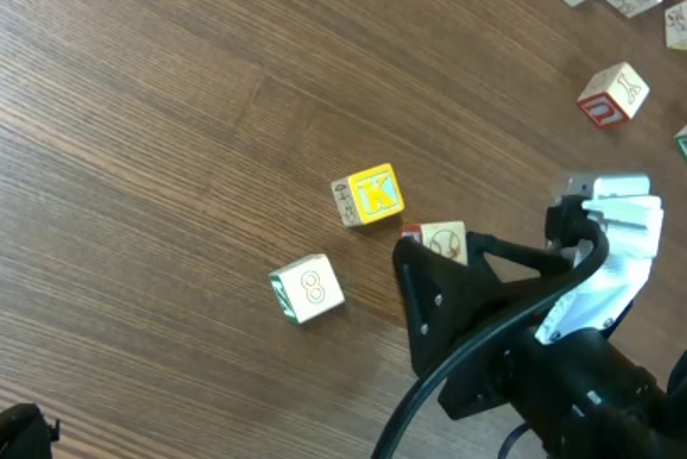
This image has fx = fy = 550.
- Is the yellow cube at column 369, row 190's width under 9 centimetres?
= Yes
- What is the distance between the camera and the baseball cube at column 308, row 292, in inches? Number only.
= 12.1
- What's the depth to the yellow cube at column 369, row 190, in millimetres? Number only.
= 321
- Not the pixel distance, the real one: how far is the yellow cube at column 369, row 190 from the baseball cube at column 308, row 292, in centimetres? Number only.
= 6.9
